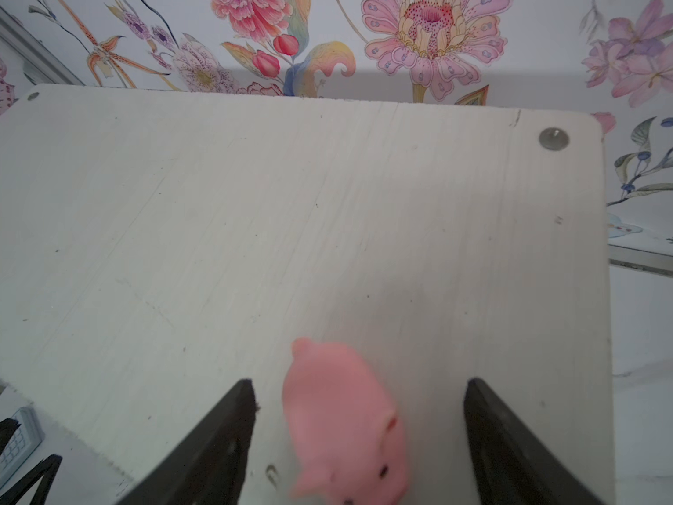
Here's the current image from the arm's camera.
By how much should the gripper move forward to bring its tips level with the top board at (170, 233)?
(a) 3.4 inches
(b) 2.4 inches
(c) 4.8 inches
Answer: (a)
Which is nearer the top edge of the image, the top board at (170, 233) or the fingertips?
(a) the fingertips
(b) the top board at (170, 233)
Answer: (b)
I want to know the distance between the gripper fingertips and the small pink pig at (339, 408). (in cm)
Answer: 0.8 centimeters
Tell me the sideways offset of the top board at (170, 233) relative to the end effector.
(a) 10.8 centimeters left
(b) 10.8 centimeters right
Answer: (a)
